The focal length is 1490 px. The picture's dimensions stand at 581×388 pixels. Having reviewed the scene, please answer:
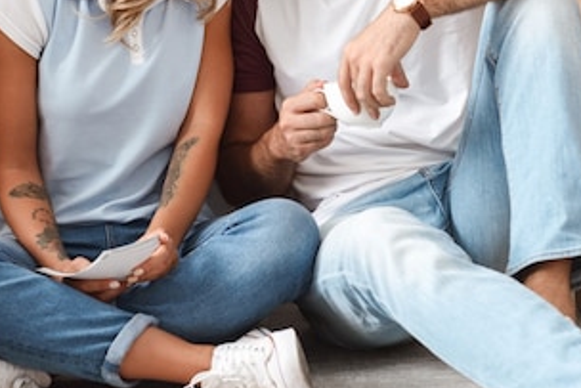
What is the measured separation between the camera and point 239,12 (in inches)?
79.5

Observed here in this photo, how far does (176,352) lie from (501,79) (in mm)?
508

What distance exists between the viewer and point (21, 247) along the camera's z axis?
74.4 inches

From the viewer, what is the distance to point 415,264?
162 centimetres

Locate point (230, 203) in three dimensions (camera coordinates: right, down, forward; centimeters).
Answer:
(-9, 1, 210)

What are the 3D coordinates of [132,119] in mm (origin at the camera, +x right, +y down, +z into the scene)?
(-205, -97, 1926)

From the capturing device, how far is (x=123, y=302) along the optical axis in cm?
185

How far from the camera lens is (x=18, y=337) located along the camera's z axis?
1.75 meters

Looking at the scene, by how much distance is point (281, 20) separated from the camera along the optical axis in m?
2.00

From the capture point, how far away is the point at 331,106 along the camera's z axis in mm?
1727

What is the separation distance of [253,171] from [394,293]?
42cm

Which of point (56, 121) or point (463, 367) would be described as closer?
point (463, 367)

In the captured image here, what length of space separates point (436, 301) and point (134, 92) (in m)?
0.55

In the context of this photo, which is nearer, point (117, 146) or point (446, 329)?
point (446, 329)

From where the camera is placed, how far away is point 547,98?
1.71 metres

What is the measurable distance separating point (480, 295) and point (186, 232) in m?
0.51

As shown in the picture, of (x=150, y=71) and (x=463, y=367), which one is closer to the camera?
(x=463, y=367)

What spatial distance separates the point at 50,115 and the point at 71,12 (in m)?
0.13

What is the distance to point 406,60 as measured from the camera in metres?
1.97

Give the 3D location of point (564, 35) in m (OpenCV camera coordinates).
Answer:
(0.32, -0.19, 1.75)

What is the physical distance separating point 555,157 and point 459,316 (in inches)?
10.1
